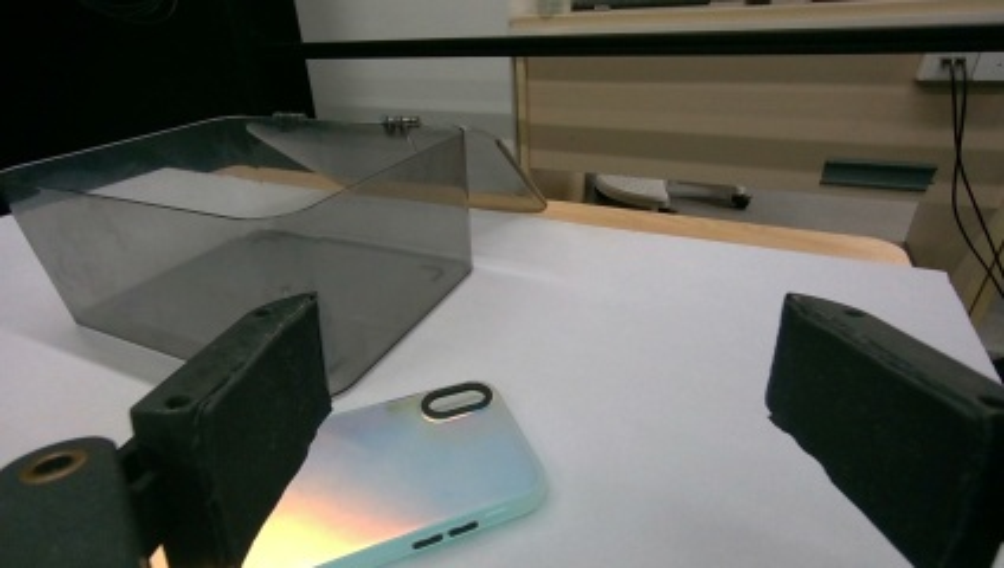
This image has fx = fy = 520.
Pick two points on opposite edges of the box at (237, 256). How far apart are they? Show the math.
Physical span ≈ 25.5 cm
Edges: (36, 256), (470, 256)
Span in pixels = 470 - 36 = 434 px
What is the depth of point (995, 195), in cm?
106.6
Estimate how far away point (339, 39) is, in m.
1.546
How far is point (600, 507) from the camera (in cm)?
19.2
